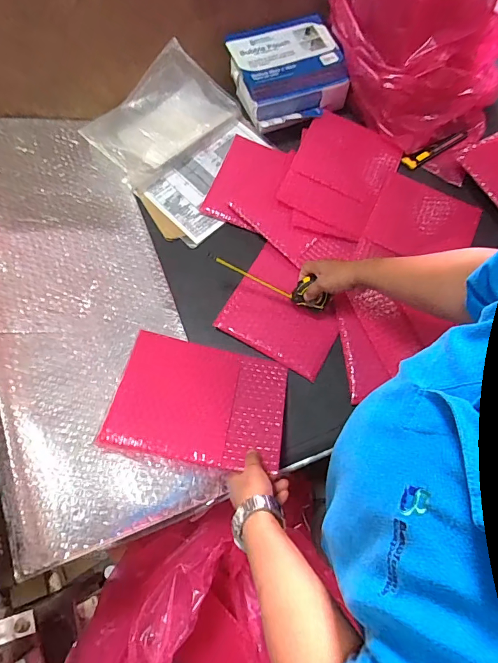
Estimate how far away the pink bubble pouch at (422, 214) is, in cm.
80.3
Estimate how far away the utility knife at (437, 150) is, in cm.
86.8
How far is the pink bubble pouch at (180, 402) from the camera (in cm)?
65.0
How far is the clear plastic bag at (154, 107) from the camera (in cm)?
81.9
